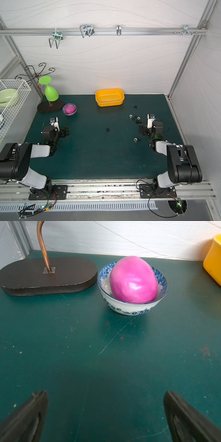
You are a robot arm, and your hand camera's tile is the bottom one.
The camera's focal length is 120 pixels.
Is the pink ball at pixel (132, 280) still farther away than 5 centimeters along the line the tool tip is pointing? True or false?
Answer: true
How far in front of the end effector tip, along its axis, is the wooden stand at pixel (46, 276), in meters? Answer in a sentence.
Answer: The gripper's remaining advance to be level with the wooden stand at pixel (46, 276) is 0.222 meters.
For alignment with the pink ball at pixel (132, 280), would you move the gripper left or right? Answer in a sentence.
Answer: To grasp the pink ball at pixel (132, 280), the jaws have to slide right.
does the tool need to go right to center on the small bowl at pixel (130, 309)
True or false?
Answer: true
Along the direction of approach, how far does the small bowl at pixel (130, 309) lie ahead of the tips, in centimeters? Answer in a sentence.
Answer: The remaining forward travel before the fingers are even with the small bowl at pixel (130, 309) is 11.2 centimeters.
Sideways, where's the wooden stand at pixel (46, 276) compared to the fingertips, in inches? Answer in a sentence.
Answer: The TCP must translate sideways to align with the wooden stand at pixel (46, 276), by 5.1 inches left.
